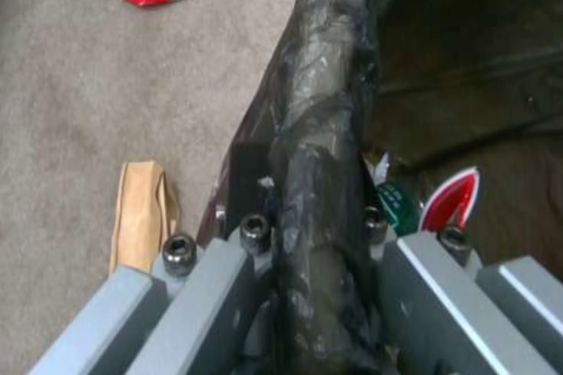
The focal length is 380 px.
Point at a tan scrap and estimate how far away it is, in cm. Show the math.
Position in the image: (140, 213)
Opposite edges: (115, 215), (180, 222)
Size in pixels = sqrt((180 - 115)^2 + (222 - 215)^2) = 65 px
Actual size ≈ 8.2 cm
Depth = focal length * actual size / size in pixels = 380 * 8.2 / 65 = 47.9 cm
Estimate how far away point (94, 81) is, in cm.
60.1
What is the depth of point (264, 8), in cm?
65.7
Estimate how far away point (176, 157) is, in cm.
54.3
